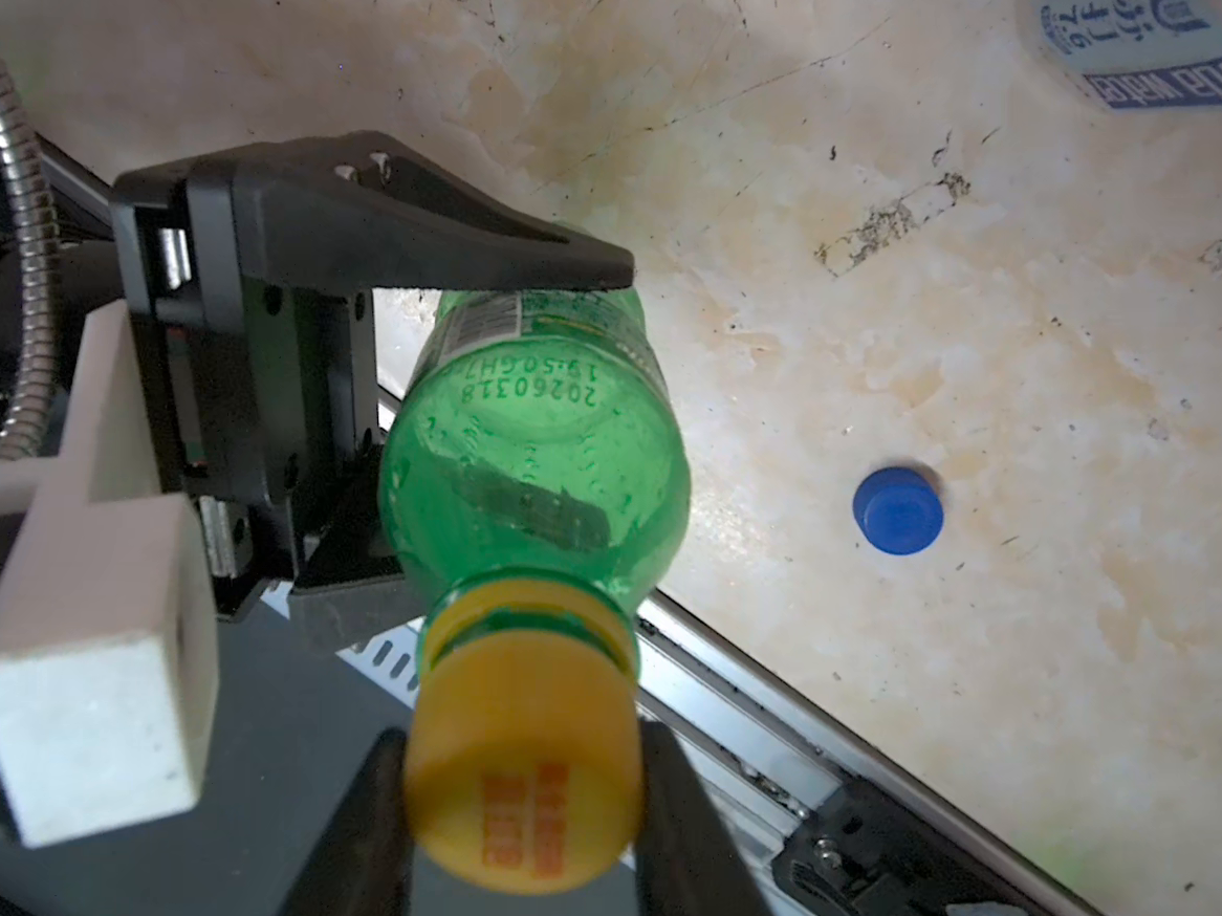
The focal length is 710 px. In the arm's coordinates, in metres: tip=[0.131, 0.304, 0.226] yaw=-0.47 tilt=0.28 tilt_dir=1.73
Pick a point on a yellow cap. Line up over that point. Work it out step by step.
Yellow cap: at (522, 771)
Where the gripper would land: (530, 777)
Gap right in the picture: about 0.002 m
Gap up in the picture: about 0.014 m
Picture right, in the arm's axes = (cos(yaw), sin(yaw)) = (cos(-0.47), sin(-0.47)) = (0.892, -0.453)
Picture up, in the arm's axes = (-sin(yaw), cos(yaw)) = (0.453, 0.892)
Move = gap right * picture right + gap up * picture up = 0.002 * (0.892, -0.453) + 0.014 * (0.453, 0.892) = (0.008, 0.012) m
Goal = tip + move = (0.131, 0.304) + (0.008, 0.012) = (0.139, 0.316) m
Length of the move = sqrt(0.008^2 + 0.012^2) = 0.014 m
Lined up to begin with (within 0.02 m)? 0.014 < 0.02, so yes
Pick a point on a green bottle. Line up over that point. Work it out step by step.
Green bottle: at (536, 479)
Where the gripper would land: (530, 777)
Gap right in the picture: about -0.004 m
Gap up in the picture: about 0.029 m
Picture right, in the arm's axes = (cos(yaw), sin(yaw)) = (cos(-0.47), sin(-0.47)) = (0.892, -0.453)
Picture up, in the arm's axes = (-sin(yaw), cos(yaw)) = (0.453, 0.892)
Move = gap right * picture right + gap up * picture up = -0.004 * (0.892, -0.453) + 0.029 * (0.453, 0.892) = (0.010, 0.028) m
Goal = tip + move = (0.131, 0.304) + (0.010, 0.028) = (0.141, 0.332) m
Length of the move = sqrt(0.010^2 + 0.028^2) = 0.030 m
Lined up to begin with (within 0.02 m)? 0.030 >= 0.02, so no
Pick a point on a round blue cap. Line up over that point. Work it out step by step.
Round blue cap: at (899, 514)
Where the gripper would land: (530, 777)
Gap right in the picture: about 0.118 m
Gap up in the picture: about -0.047 m (measured parallel to the ground, though from here the point appears above the landing spot)
Picture right, in the arm's axes = (cos(yaw), sin(yaw)) = (cos(-0.47), sin(-0.47)) = (0.892, -0.453)
Picture up, in the arm's axes = (-sin(yaw), cos(yaw)) = (0.453, 0.892)
Move = gap right * picture right + gap up * picture up = 0.118 * (0.892, -0.453) + (-0.047) * (0.453, 0.892) = (0.084, -0.095) m
Goal = tip + move = (0.131, 0.304) + (0.084, -0.095) = (0.215, 0.209) m
Length of the move = sqrt(0.084^2 + (-0.095)^2) = 0.127 m
Lined up to begin with (within 0.02 m)? 0.127 >= 0.02, so no
